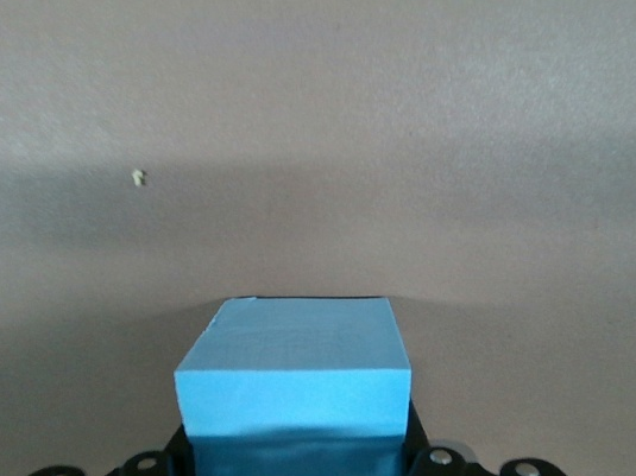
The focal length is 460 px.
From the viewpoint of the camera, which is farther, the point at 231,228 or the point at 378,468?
the point at 231,228

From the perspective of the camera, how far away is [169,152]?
16.9 cm

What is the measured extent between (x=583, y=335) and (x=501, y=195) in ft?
0.222

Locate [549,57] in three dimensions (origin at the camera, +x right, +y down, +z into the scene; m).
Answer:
(0.082, -0.064, 0.160)

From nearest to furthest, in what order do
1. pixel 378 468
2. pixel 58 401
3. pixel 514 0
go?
pixel 378 468
pixel 514 0
pixel 58 401

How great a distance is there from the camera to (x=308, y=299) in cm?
17.2

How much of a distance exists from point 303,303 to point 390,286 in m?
0.035

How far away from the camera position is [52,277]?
17.8cm

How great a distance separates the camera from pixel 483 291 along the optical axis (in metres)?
0.176

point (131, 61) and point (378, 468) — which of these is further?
point (131, 61)

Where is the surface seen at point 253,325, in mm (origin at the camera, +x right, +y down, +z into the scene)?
(-20, 28, 148)

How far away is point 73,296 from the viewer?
179 mm

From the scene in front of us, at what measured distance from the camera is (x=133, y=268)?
177mm

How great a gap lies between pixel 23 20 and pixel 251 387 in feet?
0.481

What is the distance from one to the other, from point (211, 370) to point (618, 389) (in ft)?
0.549

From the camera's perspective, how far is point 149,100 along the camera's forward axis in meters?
0.166

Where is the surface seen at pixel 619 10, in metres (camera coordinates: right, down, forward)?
(0.106, -0.080, 0.157)

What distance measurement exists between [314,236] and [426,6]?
3.54 inches

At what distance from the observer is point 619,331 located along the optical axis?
7.01 inches

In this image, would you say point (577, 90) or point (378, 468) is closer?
point (378, 468)

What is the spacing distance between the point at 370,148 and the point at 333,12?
0.158 feet

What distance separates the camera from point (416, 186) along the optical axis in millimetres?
170

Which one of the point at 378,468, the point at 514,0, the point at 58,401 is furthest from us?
the point at 58,401
